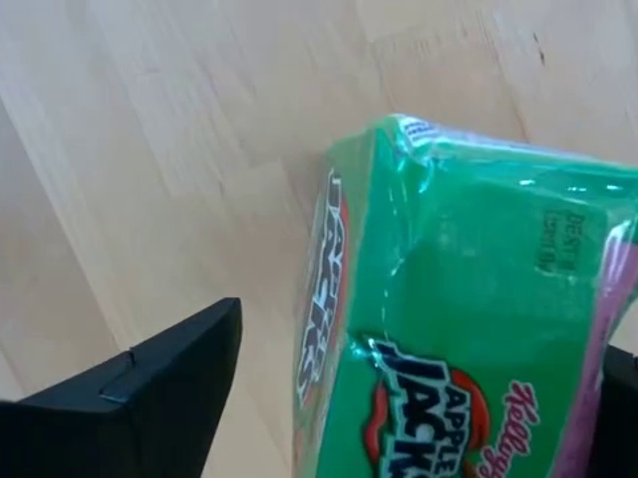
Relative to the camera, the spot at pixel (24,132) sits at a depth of 17 cm.
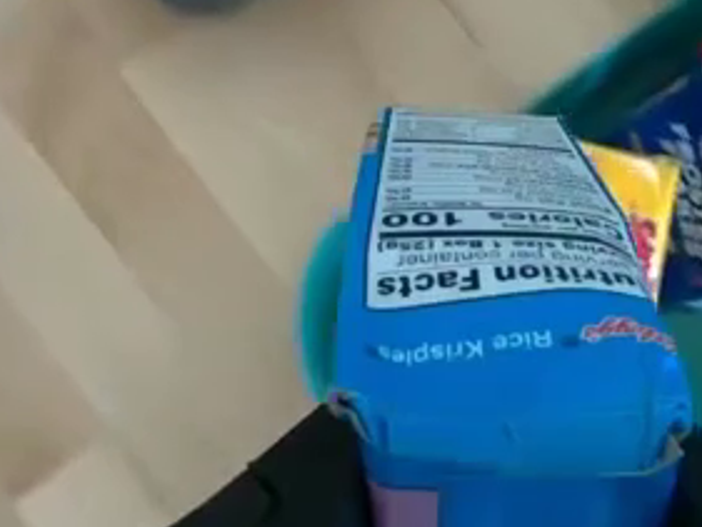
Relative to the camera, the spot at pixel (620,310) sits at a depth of 8 cm.
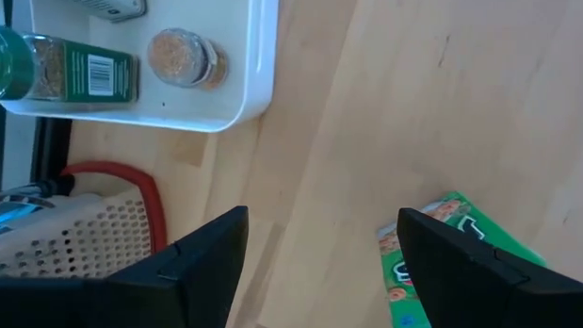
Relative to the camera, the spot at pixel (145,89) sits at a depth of 28 cm.
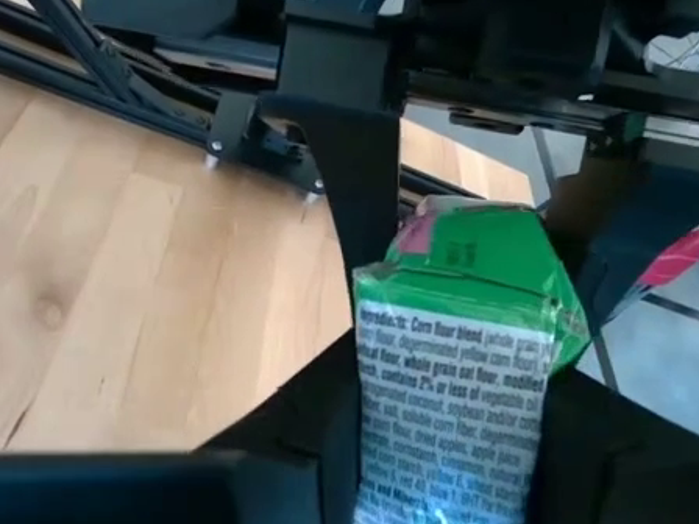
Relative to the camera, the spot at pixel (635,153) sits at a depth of 11 cm.
